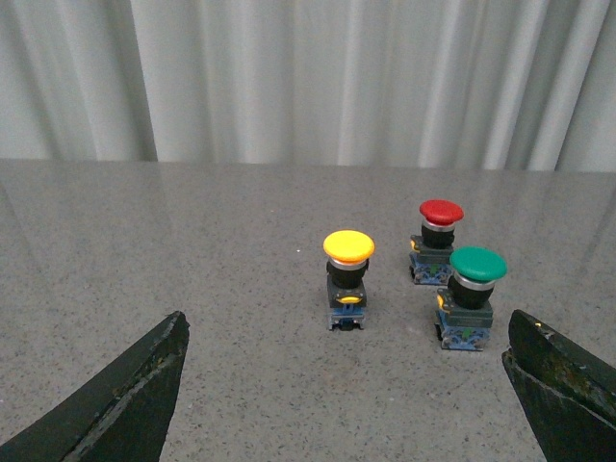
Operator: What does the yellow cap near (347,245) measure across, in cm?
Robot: 3.9 cm
